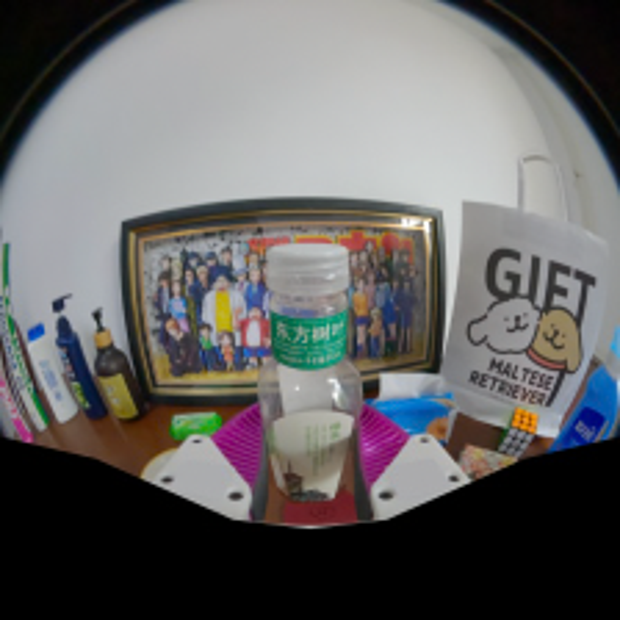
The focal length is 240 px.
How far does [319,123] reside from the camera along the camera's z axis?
0.382 metres

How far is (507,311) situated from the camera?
259 mm

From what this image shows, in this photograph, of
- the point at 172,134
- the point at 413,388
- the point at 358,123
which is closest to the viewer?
the point at 413,388

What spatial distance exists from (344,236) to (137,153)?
0.478m

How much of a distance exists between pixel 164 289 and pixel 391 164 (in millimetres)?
510

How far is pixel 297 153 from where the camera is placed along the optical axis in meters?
0.394

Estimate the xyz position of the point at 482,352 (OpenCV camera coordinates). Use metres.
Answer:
(0.262, 0.068, 0.297)

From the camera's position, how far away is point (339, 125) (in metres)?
0.390

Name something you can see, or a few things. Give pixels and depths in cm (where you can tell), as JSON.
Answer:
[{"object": "green label", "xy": [308, 347]}, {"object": "cartoon dog", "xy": [527, 333]}, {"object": "gilt-framed group photograph", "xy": [195, 300], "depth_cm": 36.8}, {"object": "brown wooden tabletop", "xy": [139, 435], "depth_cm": 27.8}, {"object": "white wall", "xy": [305, 112], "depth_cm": 37.0}]

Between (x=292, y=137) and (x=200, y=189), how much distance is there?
20.3cm

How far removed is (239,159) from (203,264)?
0.697 feet

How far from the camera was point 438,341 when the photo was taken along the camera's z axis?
0.435m

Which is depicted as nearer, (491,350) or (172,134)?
(491,350)

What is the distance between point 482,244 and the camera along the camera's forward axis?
27.2cm

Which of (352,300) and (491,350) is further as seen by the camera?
(352,300)

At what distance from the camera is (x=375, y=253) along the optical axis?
1.339ft

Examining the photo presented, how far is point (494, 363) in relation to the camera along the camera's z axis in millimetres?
282

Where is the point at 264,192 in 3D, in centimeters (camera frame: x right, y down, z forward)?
(-8.7, -21.4, 40.4)
